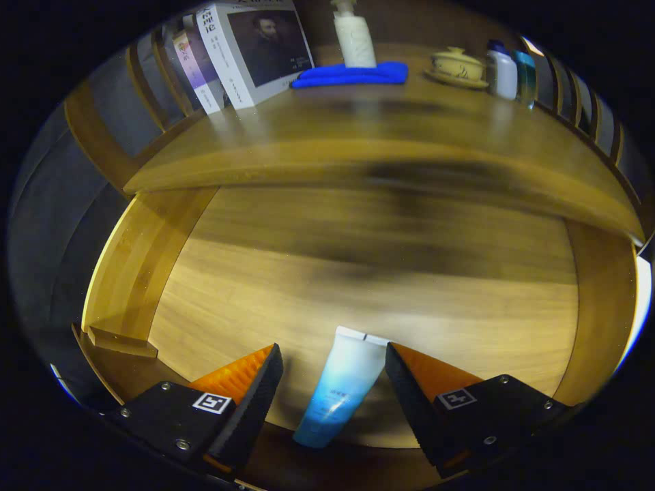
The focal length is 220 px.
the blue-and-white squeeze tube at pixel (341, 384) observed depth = 12.5 cm
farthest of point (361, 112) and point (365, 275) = point (365, 275)
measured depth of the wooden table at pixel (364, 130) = 11.6 cm
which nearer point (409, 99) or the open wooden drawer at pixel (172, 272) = point (409, 99)
